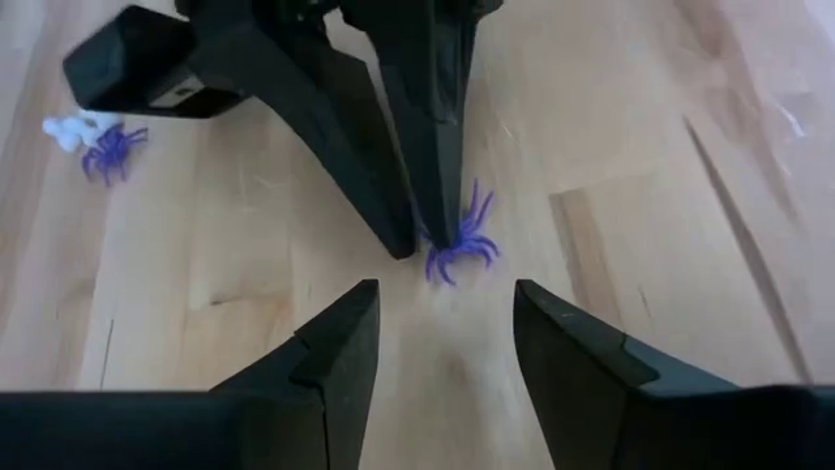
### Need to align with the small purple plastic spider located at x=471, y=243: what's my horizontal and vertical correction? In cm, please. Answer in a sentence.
The gripper is lined up with the small purple plastic spider located at x=471, y=243 once it moves 0.7 cm right and 0.7 cm up.

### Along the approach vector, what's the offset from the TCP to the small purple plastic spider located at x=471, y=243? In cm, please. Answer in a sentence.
Measured along the approach axis, the fingertips are short of the small purple plastic spider located at x=471, y=243 by 2.7 cm.

